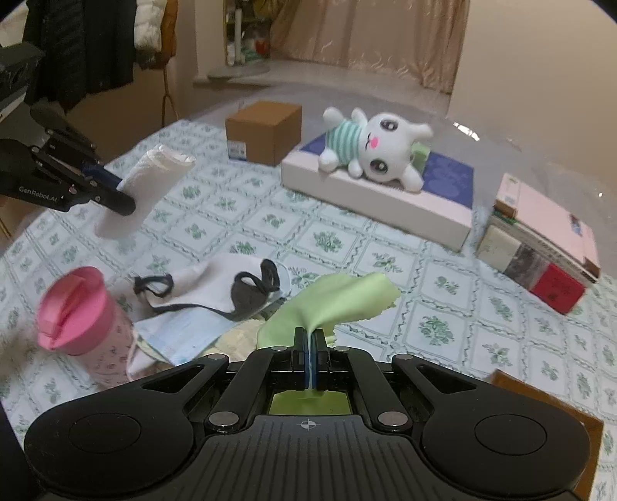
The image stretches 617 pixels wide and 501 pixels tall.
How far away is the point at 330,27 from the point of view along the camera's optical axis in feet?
4.885

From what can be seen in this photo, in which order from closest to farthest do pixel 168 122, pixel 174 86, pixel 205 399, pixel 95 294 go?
pixel 205 399 → pixel 95 294 → pixel 174 86 → pixel 168 122

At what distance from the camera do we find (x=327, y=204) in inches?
20.35

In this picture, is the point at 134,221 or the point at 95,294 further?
the point at 134,221

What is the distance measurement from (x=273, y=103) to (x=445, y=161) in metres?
0.432

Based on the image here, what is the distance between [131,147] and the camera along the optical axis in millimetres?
1322

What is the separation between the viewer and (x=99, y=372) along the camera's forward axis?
0.222 metres

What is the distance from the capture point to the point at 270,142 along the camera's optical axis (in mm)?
558

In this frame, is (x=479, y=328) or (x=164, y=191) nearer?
(x=164, y=191)

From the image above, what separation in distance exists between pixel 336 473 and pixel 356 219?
46.4 cm

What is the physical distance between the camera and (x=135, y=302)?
1.161 ft

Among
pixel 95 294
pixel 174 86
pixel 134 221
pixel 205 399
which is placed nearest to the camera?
pixel 205 399

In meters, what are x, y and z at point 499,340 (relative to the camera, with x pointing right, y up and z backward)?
(0.269, -0.103, -0.332)

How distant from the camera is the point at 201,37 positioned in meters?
1.248

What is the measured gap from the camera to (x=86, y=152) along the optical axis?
7.25 inches

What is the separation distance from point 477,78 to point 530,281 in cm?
95.0

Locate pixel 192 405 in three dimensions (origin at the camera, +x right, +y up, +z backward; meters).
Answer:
(-0.029, -0.035, -0.063)

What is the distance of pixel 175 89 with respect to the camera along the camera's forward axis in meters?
1.365

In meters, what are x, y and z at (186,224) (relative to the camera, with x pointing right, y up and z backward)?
(-0.207, 0.072, -0.461)

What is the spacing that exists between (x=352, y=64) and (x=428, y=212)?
1765 mm

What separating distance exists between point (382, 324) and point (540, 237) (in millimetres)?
302

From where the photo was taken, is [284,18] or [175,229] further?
[284,18]

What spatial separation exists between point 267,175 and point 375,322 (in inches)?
14.89
